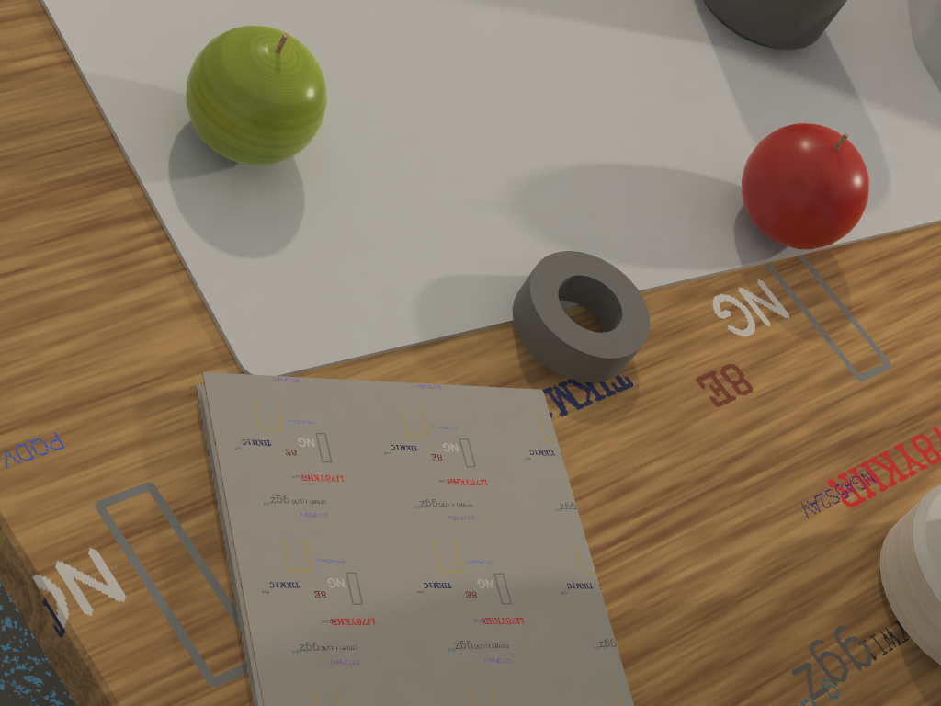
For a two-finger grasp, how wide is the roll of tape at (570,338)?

5.9 cm

